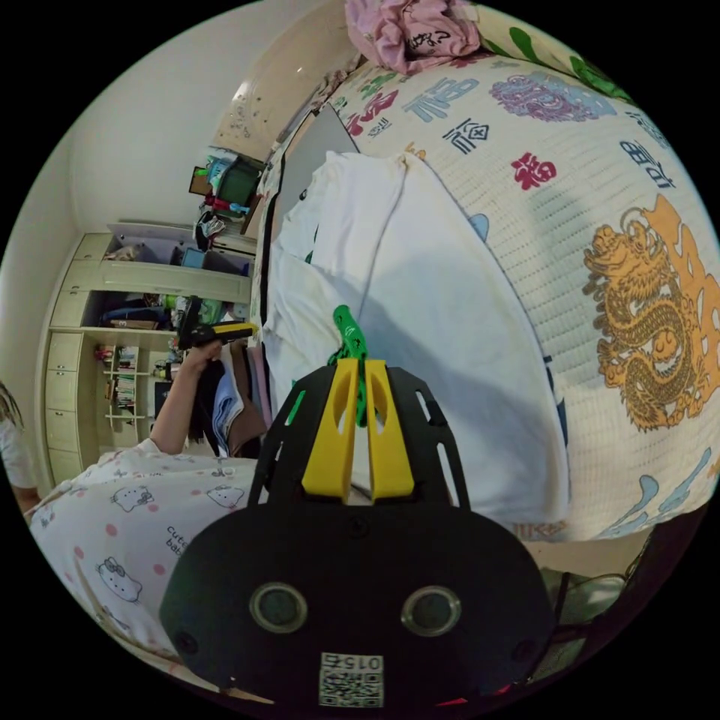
**closest to cam between the spot at (x=169, y=324) and the spot at (x=403, y=188)? Answer in JSON.**
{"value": "spot at (x=403, y=188)"}

**Check whether the distance from the camera to the spot at (x=528, y=425) is below 6.5 cm. Answer in JSON.**
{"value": false}

**Which is nearer in depth, the spot at (x=479, y=340) or the spot at (x=205, y=401)? Answer in JSON.**
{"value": "spot at (x=479, y=340)"}

